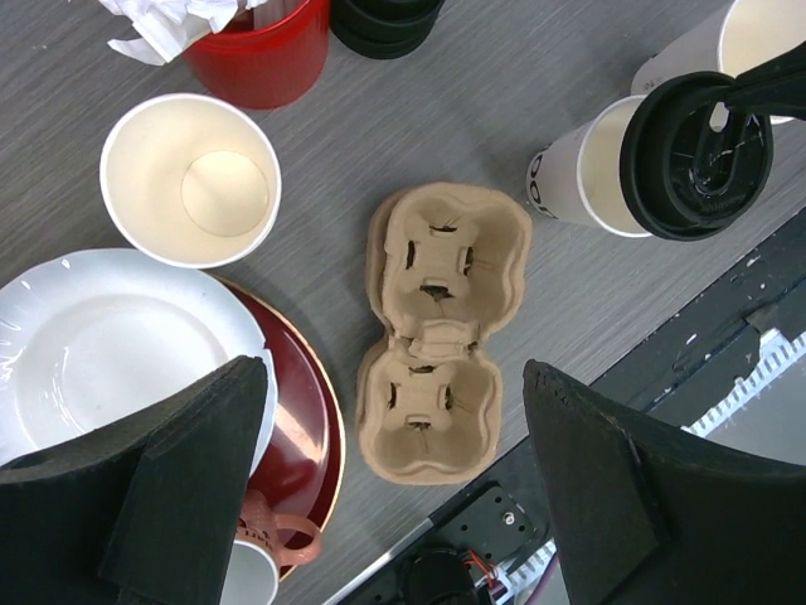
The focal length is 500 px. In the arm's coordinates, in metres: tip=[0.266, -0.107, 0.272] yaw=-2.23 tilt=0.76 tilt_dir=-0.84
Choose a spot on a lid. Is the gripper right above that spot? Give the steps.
Lid: pixel (693, 175)
Where the gripper would land: (344, 286)
Gap right in the image: about 0.170 m
Gap up in the image: about 0.071 m
Image right, in the arm's axes = (cos(yaw), sin(yaw)) = (cos(-2.23), sin(-2.23)) = (-0.612, -0.790)
Image up, in the arm's axes = (-sin(yaw), cos(yaw)) = (0.790, -0.612)
Move = gap right * image right + gap up * image up = 0.170 * (-0.612, -0.790) + 0.071 * (0.790, -0.612) = (-0.048, -0.178) m
Goal = tip + move = (0.266, -0.107) + (-0.048, -0.178) = (0.218, -0.285) m
Distance to move = sqrt((-0.048)^2 + (-0.178)^2) = 0.184 m
Lined up (within 0.02 m)? 0.184 >= 0.02, so no
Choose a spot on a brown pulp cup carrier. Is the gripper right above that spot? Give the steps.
Brown pulp cup carrier: pixel (448, 245)
Where the gripper would land: (344, 286)
Gap right in the image: about 0.075 m
Gap up in the image: about 0.033 m
Image right, in the arm's axes = (cos(yaw), sin(yaw)) = (cos(-2.23), sin(-2.23)) = (-0.612, -0.790)
Image up, in the arm's axes = (-sin(yaw), cos(yaw)) = (0.790, -0.612)
Move = gap right * image right + gap up * image up = 0.075 * (-0.612, -0.790) + 0.033 * (0.790, -0.612) = (-0.020, -0.079) m
Goal = tip + move = (0.266, -0.107) + (-0.020, -0.079) = (0.246, -0.186) m
Distance to move = sqrt((-0.020)^2 + (-0.079)^2) = 0.081 m
Lined up (within 0.02 m)? 0.081 >= 0.02, so no
